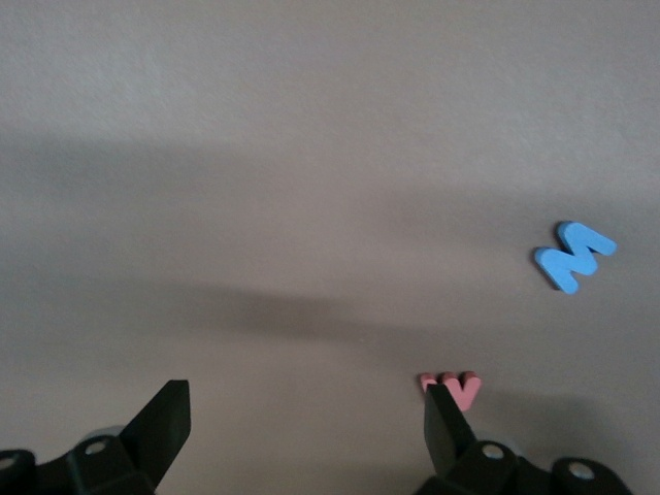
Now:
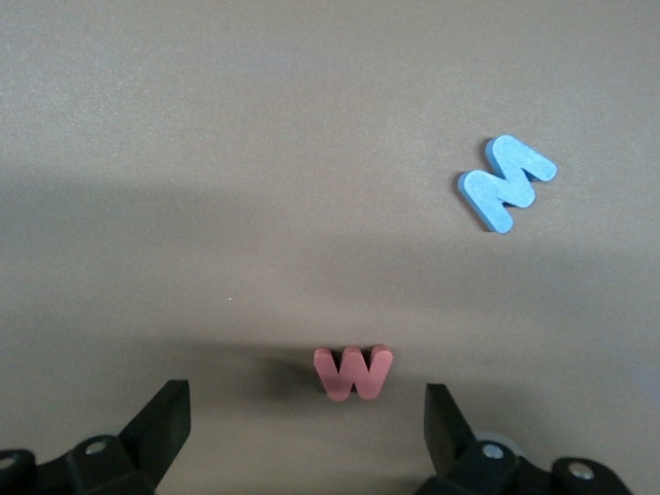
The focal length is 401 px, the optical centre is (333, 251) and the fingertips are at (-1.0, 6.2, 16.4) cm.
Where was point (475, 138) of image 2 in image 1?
[550, 222]
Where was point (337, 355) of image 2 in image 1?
[438, 378]
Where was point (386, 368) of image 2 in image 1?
[476, 389]
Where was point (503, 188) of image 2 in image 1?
[572, 261]
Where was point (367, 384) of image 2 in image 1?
[462, 400]
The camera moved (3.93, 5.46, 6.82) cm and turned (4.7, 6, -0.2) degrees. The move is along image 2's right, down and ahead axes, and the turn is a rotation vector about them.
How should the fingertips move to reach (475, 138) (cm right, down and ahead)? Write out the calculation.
Same point in image 1: (550, 222)
Lens distortion: small
Without the rotation = (550, 222) rotated by (-4.7, -6, 0.2) degrees = (498, 256)
Disparity in y = 256 - 138 = 118 px
Pixels from centre = 256 - 251 = 5 px
Depth = (focal length × move down - pixels from centre × move ahead) / disparity = (401 × 5.46 - 5 × 6.82) / 118 = (2189.46 - 34.1) / 118 = 2155.36 / 118 = 18.3 cm
Right of the camera = (x - centre x) × depth / focal length = (475 - 333) × 18.3 / 401 = 6.5 cm
Down from the camera = (y - centre y) × depth / focal length = (138 - 251) × 18.3 / 401 = -5.2 cm
From the fingertips = (right, down, depth) - fingertips = (6.5, -5.2, 18.3) - (-1.0, 6.2, 16.4) = (7.5, -11.4, 1.9) cm
Between the fingers? no
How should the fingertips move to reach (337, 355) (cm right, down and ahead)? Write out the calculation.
Same point in image 1: (438, 378)
Lens distortion: small
Without the rotation = (438, 378) rotated by (-4.7, -6, 0.2) degrees = (396, 412)
Disparity in x = 396 - 337 = 59 px
Pixels from centre = 396 - 333 = 63 px
Depth = (focal length × move right - pixels from centre × move ahead) / disparity = (401 × 3.93 - 63 × 6.82) / 59 = (1575.93 - 429.66) / 59 = 1146.27 / 59 = 19.4 cm
Right of the camera = (x - centre x) × depth / focal length = (337 - 333) × 19.4 / 401 = 0.2 cm
Down from the camera = (y - centre y) × depth / focal length = (355 - 251) × 19.4 / 401 = 5.0 cm
From the fingertips = (right, down, depth) - fingertips = (0.2, 5.0, 19.4) - (-1.0, 6.2, 16.4) = (1.2, -1.2, 3.0) cm
Between the fingers? no
